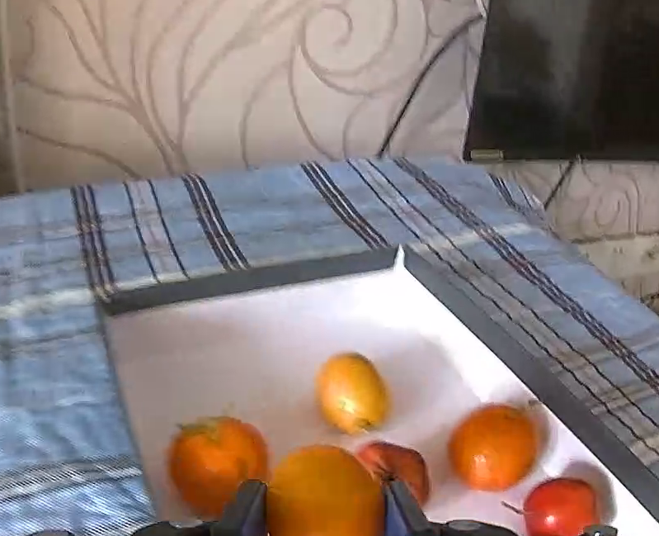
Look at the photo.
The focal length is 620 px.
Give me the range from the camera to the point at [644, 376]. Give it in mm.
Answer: 327 millimetres
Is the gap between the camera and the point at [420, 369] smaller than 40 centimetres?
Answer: yes
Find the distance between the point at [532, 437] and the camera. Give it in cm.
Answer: 23.7 centimetres
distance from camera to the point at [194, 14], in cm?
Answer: 53.5 centimetres
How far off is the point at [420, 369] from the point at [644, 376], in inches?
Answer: 5.6 inches
